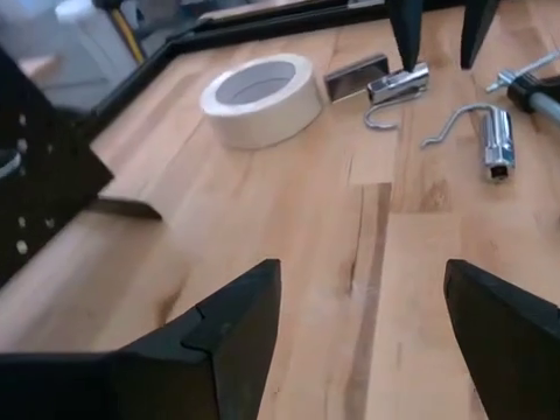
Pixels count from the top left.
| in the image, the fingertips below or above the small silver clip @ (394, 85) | below |
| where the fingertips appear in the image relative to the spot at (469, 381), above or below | above |
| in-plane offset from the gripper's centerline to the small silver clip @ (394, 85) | right by 41 mm, up by 48 mm |
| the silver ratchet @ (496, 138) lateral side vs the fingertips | right |
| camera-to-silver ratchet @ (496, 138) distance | 255 mm |
